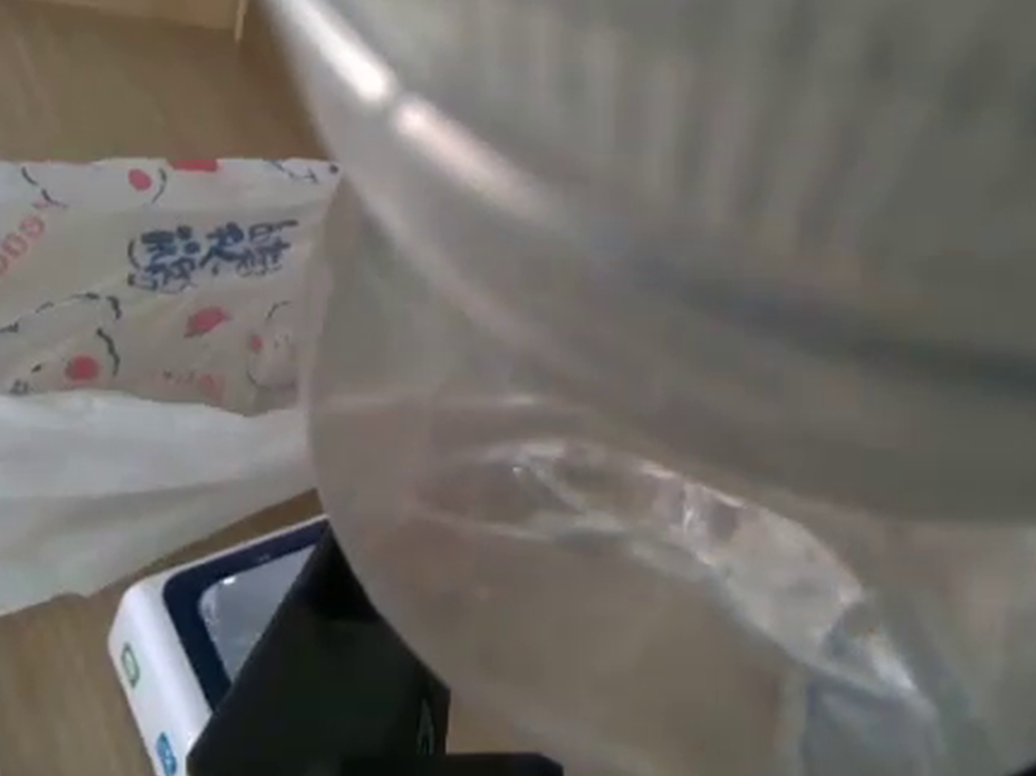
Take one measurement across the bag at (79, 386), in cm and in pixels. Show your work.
Real span ~ 21.2 cm
Endpoints: (79, 165), (79, 594)
Span in pixels = 594 - 165 = 429 px
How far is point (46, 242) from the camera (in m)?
0.399
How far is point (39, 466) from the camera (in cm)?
33.6
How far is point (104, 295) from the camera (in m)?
0.441
